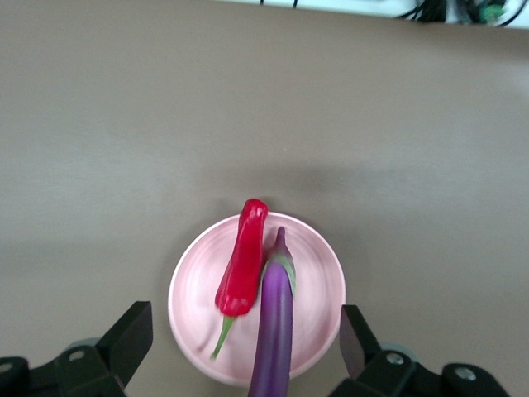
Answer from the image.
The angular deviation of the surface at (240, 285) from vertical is 81°.
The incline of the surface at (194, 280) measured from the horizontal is 15°.
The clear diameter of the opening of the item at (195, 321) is 19.0 centimetres.
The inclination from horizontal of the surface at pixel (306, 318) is 8°.
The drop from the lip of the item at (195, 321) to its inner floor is 1.9 centimetres.
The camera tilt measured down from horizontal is 82°.
